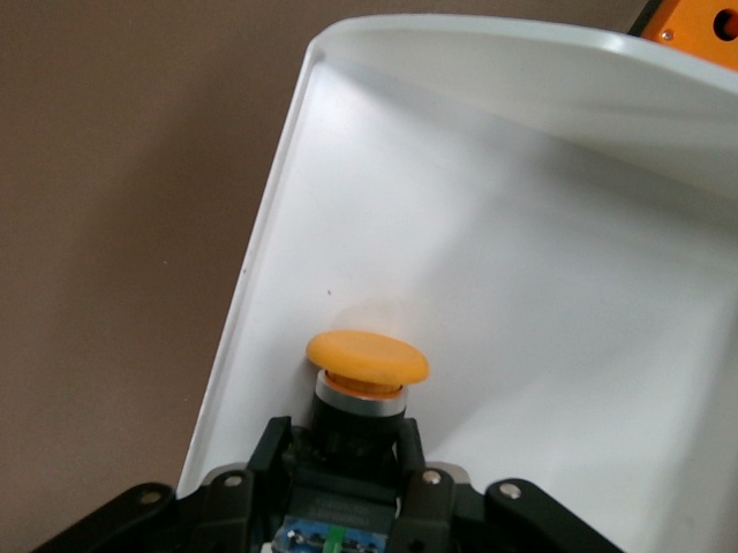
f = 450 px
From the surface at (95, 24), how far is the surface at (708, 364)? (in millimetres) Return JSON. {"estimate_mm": 446}
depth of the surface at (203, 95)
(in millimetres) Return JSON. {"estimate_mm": 351}
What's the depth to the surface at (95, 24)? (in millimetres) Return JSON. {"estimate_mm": 341}
